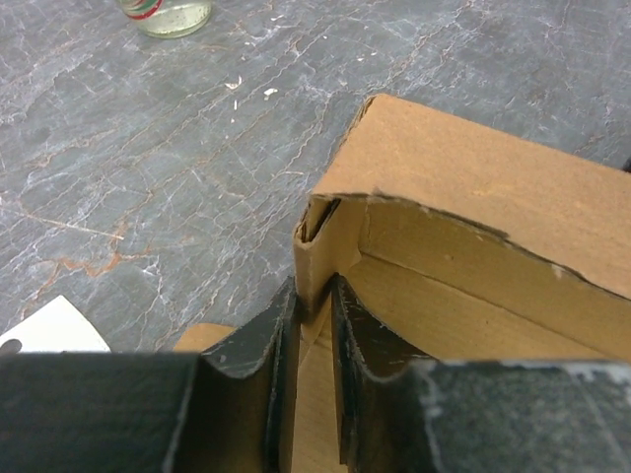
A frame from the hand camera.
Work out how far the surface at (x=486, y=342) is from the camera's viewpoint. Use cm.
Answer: 15.7 centimetres
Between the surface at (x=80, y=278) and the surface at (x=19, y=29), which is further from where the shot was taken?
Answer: the surface at (x=19, y=29)
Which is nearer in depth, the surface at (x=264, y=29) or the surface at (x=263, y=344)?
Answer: the surface at (x=263, y=344)
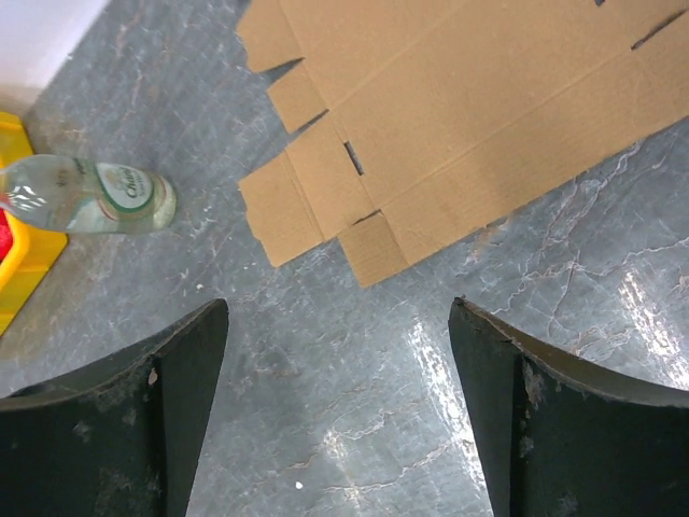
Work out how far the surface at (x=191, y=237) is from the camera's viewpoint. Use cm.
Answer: 41.7 centimetres
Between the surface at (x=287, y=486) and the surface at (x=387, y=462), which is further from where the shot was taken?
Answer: the surface at (x=287, y=486)
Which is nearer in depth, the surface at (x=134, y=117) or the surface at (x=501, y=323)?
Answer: the surface at (x=501, y=323)
